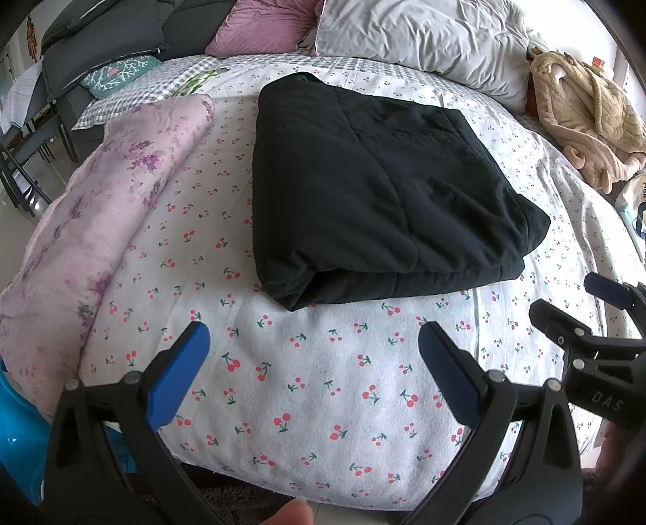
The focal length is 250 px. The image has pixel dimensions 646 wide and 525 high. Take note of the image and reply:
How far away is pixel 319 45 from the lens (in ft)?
1.772

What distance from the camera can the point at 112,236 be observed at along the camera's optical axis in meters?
0.211

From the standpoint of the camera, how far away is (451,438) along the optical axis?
0.508ft

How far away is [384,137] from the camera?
21.4 cm

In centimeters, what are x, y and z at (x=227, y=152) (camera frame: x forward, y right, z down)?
(32.8, -12.6, -15.3)

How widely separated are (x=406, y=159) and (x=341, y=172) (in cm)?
7.1

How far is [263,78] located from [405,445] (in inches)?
24.96

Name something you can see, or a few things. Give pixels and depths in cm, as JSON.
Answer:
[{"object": "cherry-print sheet", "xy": [323, 404], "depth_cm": 17.8}]

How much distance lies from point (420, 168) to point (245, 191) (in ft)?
0.653

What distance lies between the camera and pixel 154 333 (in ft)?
0.633

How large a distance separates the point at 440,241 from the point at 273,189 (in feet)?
0.421

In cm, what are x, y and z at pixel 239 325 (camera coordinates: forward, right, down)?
(20.8, -6.6, 6.1)

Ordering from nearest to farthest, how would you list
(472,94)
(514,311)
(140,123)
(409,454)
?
(409,454) → (514,311) → (140,123) → (472,94)

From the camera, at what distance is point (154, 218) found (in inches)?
10.37

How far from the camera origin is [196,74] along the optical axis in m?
0.607

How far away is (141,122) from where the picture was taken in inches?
12.15

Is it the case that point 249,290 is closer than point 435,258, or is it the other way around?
point 435,258

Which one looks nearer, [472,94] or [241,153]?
[241,153]
